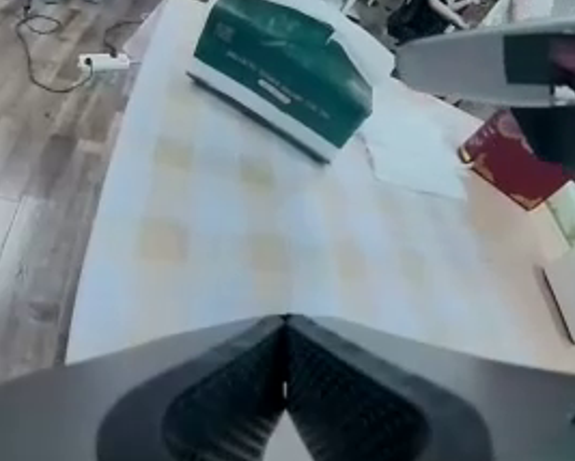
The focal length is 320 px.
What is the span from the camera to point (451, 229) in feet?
1.10

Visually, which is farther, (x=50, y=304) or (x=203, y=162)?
(x=50, y=304)

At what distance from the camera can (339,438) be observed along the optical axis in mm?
88

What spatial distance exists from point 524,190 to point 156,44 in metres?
0.56

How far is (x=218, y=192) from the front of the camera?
224 mm

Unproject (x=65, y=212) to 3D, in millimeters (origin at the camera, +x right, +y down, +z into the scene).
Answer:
(-638, -30, 836)

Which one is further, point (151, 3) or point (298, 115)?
point (151, 3)

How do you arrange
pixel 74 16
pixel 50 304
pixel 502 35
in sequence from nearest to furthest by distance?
pixel 502 35 < pixel 50 304 < pixel 74 16

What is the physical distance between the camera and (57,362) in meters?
0.67

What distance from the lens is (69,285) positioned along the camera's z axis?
0.76m

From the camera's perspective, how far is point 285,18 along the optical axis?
0.722 feet

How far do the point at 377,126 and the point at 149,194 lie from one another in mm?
287

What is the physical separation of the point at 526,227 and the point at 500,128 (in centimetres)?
16.2

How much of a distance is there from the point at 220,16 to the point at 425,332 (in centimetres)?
29.8

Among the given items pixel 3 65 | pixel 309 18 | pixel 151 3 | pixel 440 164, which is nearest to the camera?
pixel 309 18

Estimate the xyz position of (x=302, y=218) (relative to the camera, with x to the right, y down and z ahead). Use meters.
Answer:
(0.011, -0.009, 0.248)

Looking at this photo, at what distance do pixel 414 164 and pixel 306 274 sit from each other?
22.4 centimetres

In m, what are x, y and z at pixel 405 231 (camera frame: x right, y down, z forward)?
(0.111, 0.003, 0.297)

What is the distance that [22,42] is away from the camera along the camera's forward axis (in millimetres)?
1007

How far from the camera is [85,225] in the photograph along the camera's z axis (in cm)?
85.2

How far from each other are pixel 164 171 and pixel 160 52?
0.15m

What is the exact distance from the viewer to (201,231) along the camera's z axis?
0.20 m

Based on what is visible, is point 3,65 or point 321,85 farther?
point 3,65
